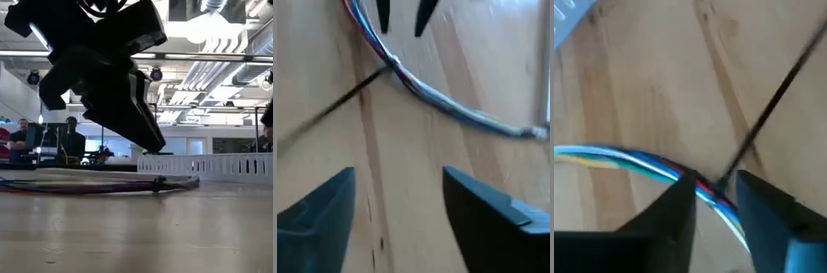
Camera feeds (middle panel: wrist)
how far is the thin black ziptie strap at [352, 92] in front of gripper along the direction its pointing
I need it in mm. 101 mm
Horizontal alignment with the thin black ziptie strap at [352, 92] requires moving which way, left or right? Left
